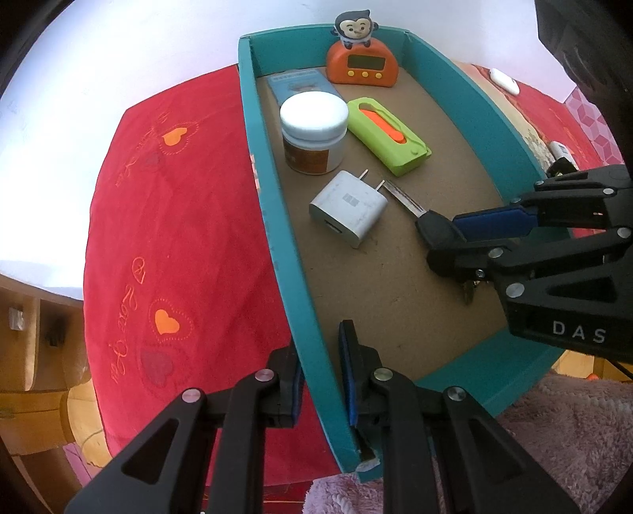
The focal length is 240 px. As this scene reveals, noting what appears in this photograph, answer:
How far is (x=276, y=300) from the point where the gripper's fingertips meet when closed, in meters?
0.029

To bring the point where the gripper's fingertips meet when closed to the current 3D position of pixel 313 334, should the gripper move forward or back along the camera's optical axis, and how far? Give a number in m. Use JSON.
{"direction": "back", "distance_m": 0.052}

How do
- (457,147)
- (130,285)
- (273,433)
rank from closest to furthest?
(273,433) < (130,285) < (457,147)

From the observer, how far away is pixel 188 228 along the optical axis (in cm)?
14.4

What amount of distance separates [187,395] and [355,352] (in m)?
0.064

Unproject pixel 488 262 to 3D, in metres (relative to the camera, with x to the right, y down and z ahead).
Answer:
(0.070, -0.001, 0.083)

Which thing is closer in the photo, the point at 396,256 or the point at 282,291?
the point at 282,291

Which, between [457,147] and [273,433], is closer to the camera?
[273,433]

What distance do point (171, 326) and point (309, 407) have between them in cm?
9.7

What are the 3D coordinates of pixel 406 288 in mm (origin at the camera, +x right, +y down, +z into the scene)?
(51, 14, 136)

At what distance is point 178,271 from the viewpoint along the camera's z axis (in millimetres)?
136

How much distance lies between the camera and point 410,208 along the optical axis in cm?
14.5

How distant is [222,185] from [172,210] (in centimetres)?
4.2

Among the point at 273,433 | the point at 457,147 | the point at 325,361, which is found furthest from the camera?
the point at 457,147

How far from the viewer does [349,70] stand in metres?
0.168

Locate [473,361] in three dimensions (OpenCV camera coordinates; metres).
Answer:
(0.087, 0.055, 0.108)

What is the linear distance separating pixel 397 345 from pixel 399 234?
0.068 meters

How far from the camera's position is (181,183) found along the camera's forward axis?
0.154 metres

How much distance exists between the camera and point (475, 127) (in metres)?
0.151

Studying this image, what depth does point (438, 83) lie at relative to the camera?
0.543ft

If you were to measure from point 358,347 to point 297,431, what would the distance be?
0.070 metres

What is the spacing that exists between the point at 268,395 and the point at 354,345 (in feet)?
0.135

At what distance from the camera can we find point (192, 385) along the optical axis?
0.118 meters

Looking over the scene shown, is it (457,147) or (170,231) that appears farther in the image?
(457,147)

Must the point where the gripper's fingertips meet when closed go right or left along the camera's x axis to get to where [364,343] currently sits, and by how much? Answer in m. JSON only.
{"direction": "right", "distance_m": 0.025}

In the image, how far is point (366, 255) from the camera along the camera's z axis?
0.140 metres

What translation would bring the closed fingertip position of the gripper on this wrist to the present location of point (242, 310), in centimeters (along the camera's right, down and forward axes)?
(-4.4, -0.8, 0.1)
